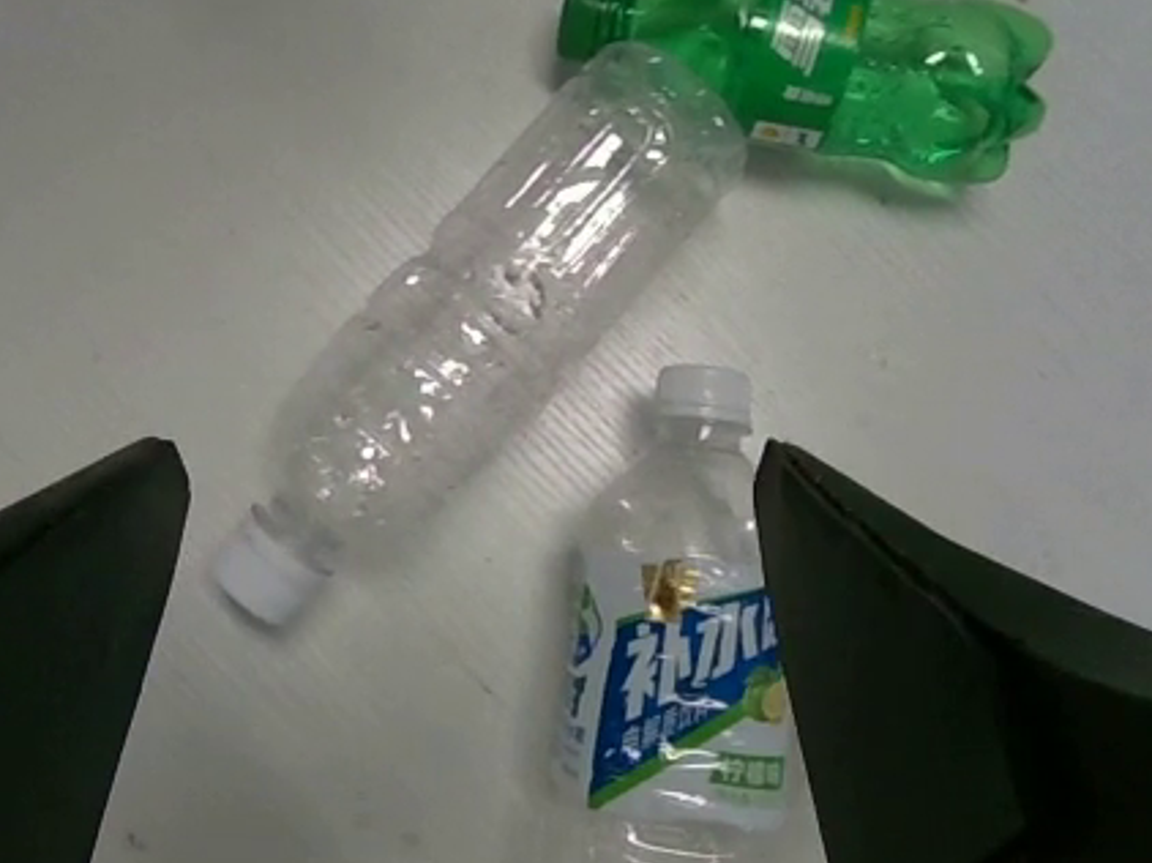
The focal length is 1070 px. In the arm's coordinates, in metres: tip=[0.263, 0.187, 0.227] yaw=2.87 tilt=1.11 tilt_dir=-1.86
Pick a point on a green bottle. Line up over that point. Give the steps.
Green bottle: at (831, 61)
Spot straight below the gripper: (462, 538)
Offset right in the image ≈ 0.113 m
Offset up in the image ≈ 0.148 m
Image right, in the arm's axes = (cos(yaw), sin(yaw)) = (cos(2.87), sin(2.87)) = (-0.963, 0.268)
Image up, in the arm's axes = (-sin(yaw), cos(yaw)) = (-0.268, -0.963)
Move = offset right × image right + offset up × image up = 0.113 × (-0.963, 0.268) + 0.148 × (-0.268, -0.963) = (-0.148, -0.112) m
Goal = tip + move = (0.263, 0.187) + (-0.148, -0.112) = (0.115, 0.075) m
Length of the move = √((-0.148)² + (-0.112)²) = 0.186 m
Already lined up (within 0.02 m)? 0.186 ≥ 0.02, so no
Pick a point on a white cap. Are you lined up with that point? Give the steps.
White cap: at (692, 389)
Spot straight below the gripper: (462, 538)
Offset right in the image ≈ 0.069 m
Offset up in the image ≈ 0.044 m
Image right, in the arm's axes = (cos(yaw), sin(yaw)) = (cos(2.87), sin(2.87)) = (-0.963, 0.268)
Image up, in the arm's axes = (-sin(yaw), cos(yaw)) = (-0.268, -0.963)
Move = offset right × image right + offset up × image up = 0.069 × (-0.963, 0.268) + 0.044 × (-0.268, -0.963) = (-0.078, -0.024) m
Goal = tip + move = (0.263, 0.187) + (-0.078, -0.024) = (0.185, 0.163) m
Length of the move = √((-0.078)² + (-0.024)²) = 0.082 m
Lined up (within 0.02 m)? 0.082 ≥ 0.02, so no
